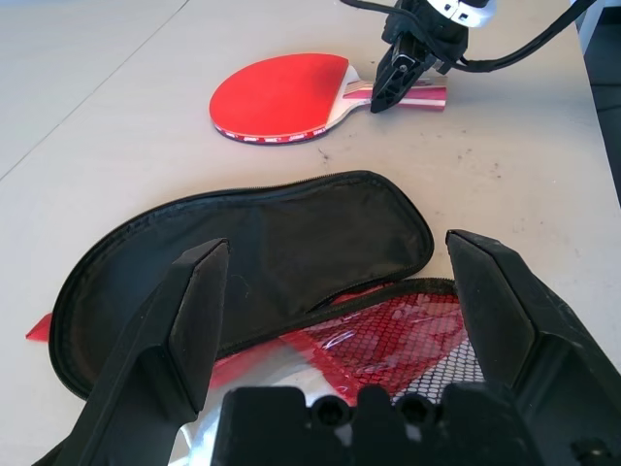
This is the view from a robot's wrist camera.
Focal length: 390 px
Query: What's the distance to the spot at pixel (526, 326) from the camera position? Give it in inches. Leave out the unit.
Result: 3.0
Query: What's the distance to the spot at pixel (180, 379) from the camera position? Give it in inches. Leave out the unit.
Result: 3.2
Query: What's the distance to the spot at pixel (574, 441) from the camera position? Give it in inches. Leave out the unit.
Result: 2.7
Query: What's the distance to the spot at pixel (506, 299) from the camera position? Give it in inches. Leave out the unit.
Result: 3.4
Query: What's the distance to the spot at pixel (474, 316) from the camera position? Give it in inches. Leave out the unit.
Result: 4.0
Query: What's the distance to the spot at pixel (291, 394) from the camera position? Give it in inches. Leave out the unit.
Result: 2.6
